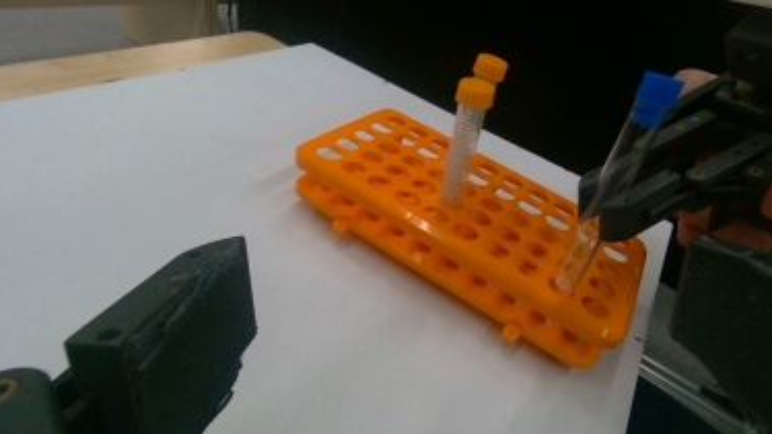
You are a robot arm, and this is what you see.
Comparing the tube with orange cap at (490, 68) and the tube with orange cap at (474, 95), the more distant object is the tube with orange cap at (490, 68).
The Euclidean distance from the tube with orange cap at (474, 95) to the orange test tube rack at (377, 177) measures 90 millimeters.
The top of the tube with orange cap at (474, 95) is 129 millimeters above the work surface.
